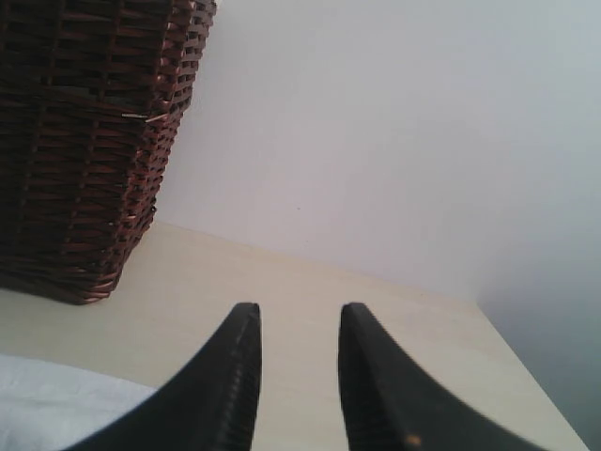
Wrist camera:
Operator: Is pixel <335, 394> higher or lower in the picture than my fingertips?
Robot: Lower
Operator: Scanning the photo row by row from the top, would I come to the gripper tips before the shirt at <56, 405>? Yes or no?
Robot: Yes
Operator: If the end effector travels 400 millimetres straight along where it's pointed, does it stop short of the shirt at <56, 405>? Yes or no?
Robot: No
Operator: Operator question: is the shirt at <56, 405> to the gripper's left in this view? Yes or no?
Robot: Yes
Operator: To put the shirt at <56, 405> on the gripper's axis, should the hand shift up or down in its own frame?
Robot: down
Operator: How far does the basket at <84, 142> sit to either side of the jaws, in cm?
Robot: left by 18.4
